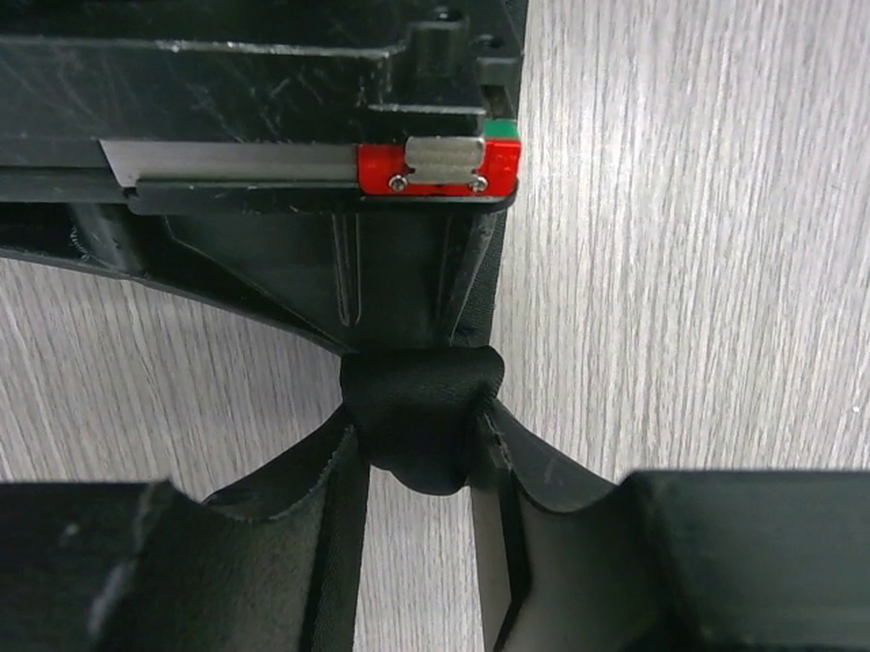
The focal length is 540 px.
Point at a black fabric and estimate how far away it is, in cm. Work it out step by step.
Pixel: (415, 404)
Opposite edges: (421, 351), (429, 494)
Span in pixels = √((429 - 421)² + (494 - 351)²) = 143 px
True span ≈ 3.7 cm
Depth = focal length · true span / span in pixels = 540 · 3.7 / 143 = 14.0 cm
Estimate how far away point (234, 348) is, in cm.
15.8
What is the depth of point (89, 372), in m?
0.159
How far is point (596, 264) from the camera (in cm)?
15.4
